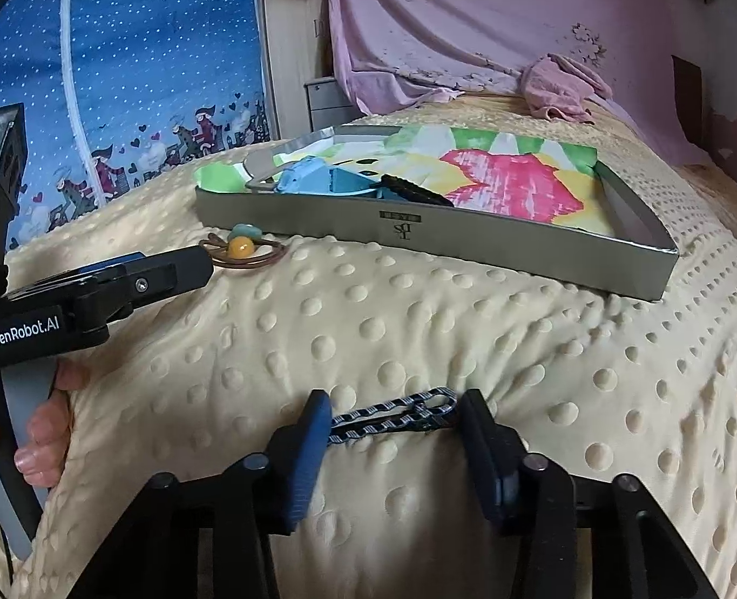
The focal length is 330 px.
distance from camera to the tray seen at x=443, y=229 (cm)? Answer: Close to 17.1 centimetres.
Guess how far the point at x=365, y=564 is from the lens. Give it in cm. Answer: The point at x=365, y=564 sits about 6.9 centimetres away.
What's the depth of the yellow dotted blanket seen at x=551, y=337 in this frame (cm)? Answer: Roughly 12.4 centimetres from the viewpoint.
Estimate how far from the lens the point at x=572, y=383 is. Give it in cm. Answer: Looks like 10.1 centimetres.
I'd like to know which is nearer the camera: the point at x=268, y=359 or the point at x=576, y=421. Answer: The point at x=576, y=421 is nearer the lens.
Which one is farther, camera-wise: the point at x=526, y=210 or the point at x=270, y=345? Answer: The point at x=526, y=210.
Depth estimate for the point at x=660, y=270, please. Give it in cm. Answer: I'd estimate 12.8 centimetres.
